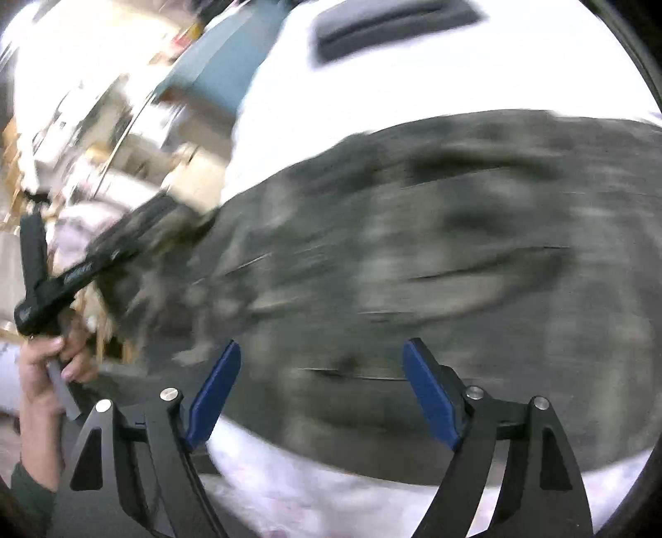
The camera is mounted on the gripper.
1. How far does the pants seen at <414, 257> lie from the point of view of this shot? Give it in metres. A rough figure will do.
The pants seen at <414, 257> sits about 0.18 metres away.
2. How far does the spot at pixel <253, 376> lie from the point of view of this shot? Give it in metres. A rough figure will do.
The spot at pixel <253, 376> sits about 0.24 metres away.
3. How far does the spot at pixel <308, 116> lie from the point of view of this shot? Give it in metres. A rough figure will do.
The spot at pixel <308, 116> sits about 0.33 metres away.
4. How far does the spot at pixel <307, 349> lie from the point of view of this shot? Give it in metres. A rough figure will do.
The spot at pixel <307, 349> sits about 0.21 metres away.
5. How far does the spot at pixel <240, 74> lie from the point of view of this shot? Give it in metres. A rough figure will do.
The spot at pixel <240, 74> sits about 0.46 metres away.
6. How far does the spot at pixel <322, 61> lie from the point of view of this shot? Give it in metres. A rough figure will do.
The spot at pixel <322, 61> sits about 0.34 metres away.
